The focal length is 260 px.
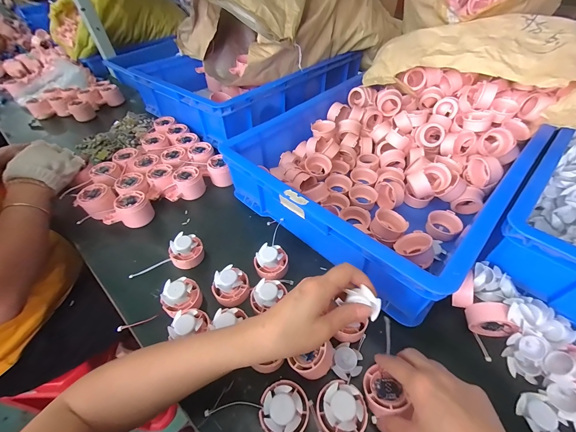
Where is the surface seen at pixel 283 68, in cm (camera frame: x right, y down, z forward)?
(-1.0, -37.4, 65.8)

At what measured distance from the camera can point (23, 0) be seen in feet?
5.59

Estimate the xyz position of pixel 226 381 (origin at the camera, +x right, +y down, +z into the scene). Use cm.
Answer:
(-7.8, 21.0, 33.0)

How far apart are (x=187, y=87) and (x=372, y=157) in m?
0.61

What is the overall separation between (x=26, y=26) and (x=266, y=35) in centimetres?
134.3

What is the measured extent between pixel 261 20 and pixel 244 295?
0.54 metres

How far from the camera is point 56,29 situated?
38.56 inches

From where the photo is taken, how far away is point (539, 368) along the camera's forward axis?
0.31 metres

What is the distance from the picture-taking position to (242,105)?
0.57 metres

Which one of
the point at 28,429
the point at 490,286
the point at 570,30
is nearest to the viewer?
the point at 28,429

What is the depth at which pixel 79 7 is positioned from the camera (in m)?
0.78

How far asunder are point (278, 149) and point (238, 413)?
0.46 m

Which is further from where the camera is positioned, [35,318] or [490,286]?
[35,318]

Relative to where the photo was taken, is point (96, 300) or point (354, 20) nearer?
point (96, 300)

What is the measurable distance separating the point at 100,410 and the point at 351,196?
0.45m

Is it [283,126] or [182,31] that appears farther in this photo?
[182,31]

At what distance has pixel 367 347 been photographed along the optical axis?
346mm

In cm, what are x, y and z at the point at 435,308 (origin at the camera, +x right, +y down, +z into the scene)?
(20.8, 13.2, 36.8)

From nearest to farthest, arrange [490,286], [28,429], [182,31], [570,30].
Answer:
[28,429]
[490,286]
[570,30]
[182,31]

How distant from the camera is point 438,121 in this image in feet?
1.88

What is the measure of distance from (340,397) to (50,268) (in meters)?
0.61

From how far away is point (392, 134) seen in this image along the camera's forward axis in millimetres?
548

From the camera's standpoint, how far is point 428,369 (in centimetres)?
25.8
